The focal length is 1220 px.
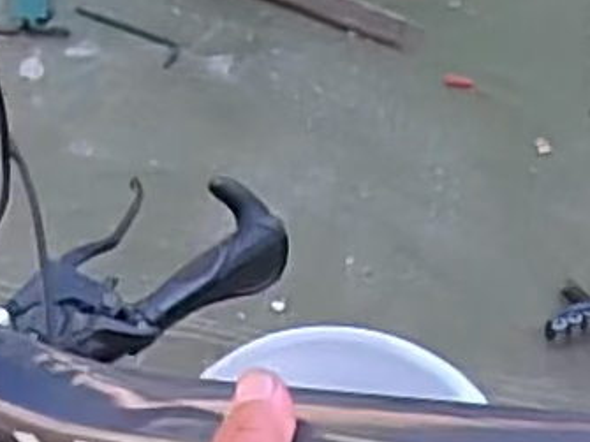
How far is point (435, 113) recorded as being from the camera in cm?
119.4

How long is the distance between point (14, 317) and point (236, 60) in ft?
1.64

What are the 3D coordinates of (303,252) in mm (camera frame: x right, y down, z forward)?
(8, 28, 1075)

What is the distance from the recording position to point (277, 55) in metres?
1.22

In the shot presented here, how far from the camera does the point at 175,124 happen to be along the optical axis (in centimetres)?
115.9

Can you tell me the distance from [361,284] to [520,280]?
139mm

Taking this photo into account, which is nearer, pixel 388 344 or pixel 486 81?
pixel 388 344

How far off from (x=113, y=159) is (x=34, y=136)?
78 mm

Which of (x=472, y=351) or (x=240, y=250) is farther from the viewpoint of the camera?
(x=472, y=351)

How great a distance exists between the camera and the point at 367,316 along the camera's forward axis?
102.7cm

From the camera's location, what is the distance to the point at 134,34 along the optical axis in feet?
4.05

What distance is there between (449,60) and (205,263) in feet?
1.65

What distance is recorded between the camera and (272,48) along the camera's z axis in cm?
123.0

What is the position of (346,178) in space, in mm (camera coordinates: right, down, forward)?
(48, -39, 1130)

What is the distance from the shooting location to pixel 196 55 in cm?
121.8

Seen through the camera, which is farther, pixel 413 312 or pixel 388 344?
pixel 413 312

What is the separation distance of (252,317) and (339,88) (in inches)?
11.32

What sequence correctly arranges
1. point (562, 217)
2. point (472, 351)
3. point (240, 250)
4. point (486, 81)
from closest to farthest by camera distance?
point (240, 250)
point (472, 351)
point (562, 217)
point (486, 81)

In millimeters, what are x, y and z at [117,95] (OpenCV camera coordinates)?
(-169, -119, 1176)

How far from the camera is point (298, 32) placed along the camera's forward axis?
1247mm

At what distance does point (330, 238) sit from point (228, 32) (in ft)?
0.91

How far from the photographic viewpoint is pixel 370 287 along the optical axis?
104.8cm

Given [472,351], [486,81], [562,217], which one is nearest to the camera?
[472,351]
